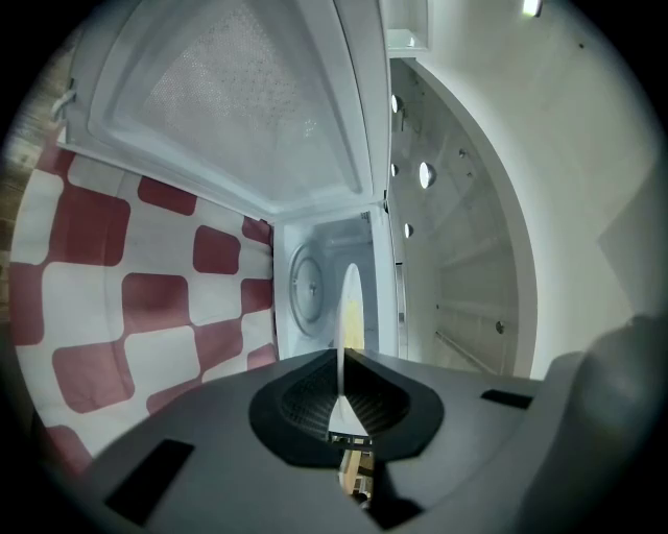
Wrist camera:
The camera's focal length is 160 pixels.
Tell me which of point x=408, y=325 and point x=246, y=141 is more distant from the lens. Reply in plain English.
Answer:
Point x=408, y=325 sits farther back.
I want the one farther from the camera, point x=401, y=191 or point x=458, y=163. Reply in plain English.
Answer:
The more distant is point x=401, y=191.
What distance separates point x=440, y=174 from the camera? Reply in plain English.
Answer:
Point x=440, y=174 sits about 372 cm away.
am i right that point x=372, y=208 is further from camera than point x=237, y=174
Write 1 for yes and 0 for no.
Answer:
1
